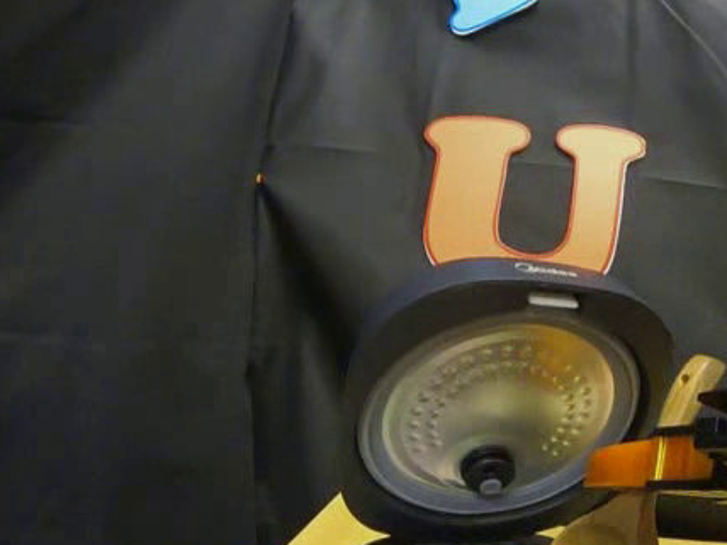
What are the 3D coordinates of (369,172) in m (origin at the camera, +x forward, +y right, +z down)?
(0.783, 0.007, -0.169)

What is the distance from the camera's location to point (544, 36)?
70.3 cm

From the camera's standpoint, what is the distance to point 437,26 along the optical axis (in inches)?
30.99

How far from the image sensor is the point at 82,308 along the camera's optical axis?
2.284ft

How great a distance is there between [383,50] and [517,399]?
27.93 inches

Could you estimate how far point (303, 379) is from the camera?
819 millimetres

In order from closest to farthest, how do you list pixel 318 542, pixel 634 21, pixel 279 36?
pixel 318 542 < pixel 634 21 < pixel 279 36

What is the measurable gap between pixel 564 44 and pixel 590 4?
93mm

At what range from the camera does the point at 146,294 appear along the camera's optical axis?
0.747 meters

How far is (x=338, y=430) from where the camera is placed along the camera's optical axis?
0.294 metres

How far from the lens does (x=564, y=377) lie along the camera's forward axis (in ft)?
1.007

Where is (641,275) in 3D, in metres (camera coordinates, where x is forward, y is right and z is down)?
(0.611, 0.345, -0.004)

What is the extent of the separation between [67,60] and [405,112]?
515 mm

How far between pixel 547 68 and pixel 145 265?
661 millimetres

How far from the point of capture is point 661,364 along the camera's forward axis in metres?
0.287

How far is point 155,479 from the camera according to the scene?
749mm

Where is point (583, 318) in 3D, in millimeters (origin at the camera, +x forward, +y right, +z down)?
(273, 118, 26)

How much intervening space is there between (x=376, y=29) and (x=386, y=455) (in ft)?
2.540

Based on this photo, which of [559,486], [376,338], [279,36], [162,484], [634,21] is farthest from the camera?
[279,36]

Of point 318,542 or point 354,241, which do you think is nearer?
point 318,542

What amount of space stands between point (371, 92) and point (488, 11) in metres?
0.239

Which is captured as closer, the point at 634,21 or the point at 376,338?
the point at 376,338

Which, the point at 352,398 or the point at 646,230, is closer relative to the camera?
the point at 352,398
